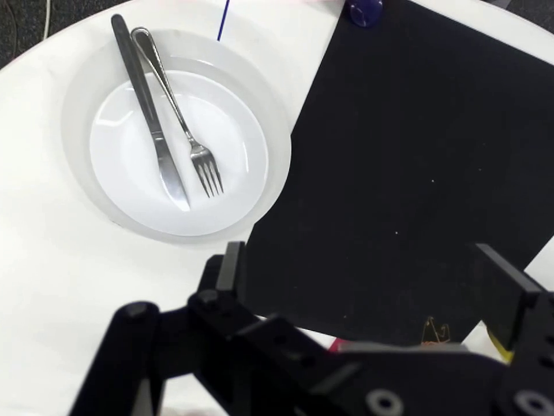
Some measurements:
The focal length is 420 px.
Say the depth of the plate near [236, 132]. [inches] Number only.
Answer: 17.5
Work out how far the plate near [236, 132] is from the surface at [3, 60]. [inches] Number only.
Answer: 40.4
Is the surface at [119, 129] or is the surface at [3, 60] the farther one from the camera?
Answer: surface at [3, 60]
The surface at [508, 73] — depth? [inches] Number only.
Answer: 16.9
